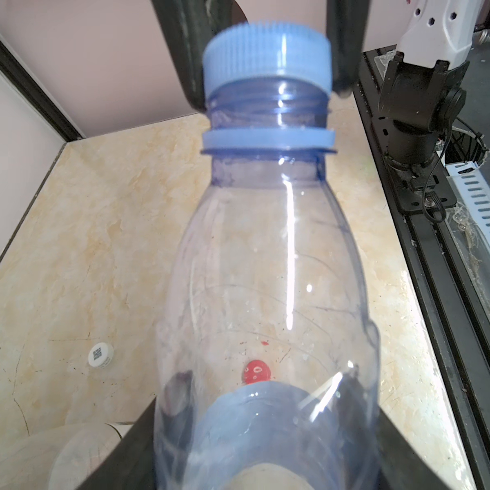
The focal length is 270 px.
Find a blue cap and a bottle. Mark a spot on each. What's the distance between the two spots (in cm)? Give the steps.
Blue cap: at (282, 48), depth ≈ 5.6 cm
Bottle: at (268, 335), depth ≈ 5.8 cm
Difference across the image ≈ 5.5 cm
Depth difference = 5.8 − 5.6 = 0.2 cm
Total distance = √(difference across the image² + depth difference²) = √(5.5² + 0.2²) = 5.5 cm
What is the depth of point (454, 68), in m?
0.283
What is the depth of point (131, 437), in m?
0.066
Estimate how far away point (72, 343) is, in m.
0.395
